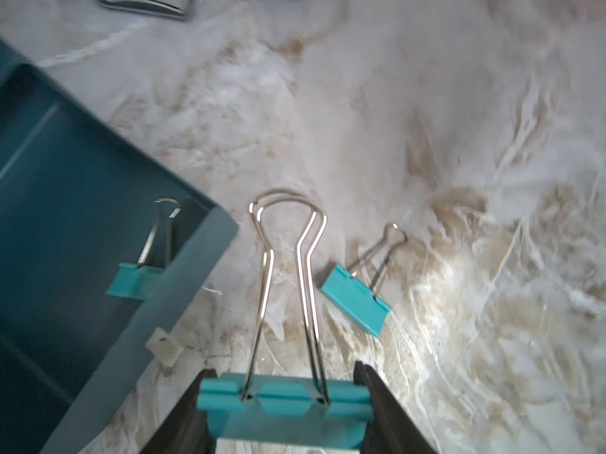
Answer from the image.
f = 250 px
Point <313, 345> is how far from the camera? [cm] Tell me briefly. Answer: From where the picture was taken, point <313, 345> is about 18.8 cm away.
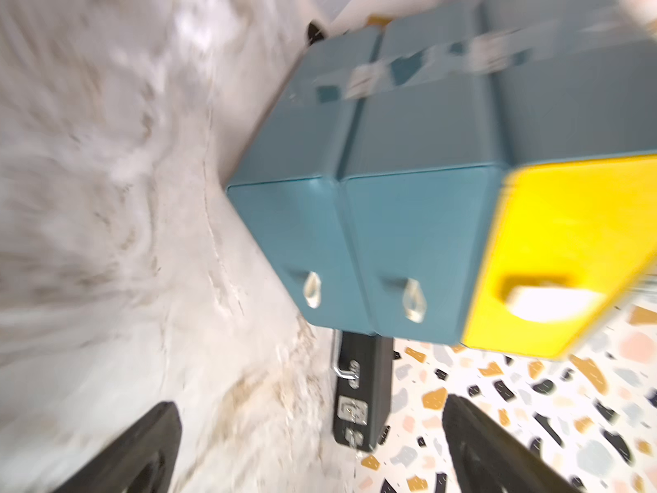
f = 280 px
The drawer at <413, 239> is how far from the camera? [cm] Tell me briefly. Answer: From where the picture was taken, the drawer at <413, 239> is about 15.0 cm away.
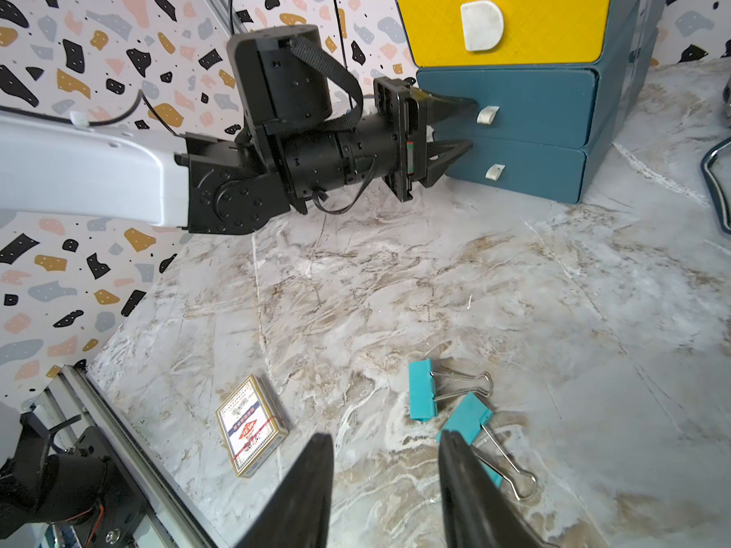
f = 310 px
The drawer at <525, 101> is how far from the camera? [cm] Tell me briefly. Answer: From where the picture was taken, the drawer at <525, 101> is about 28.6 cm away.
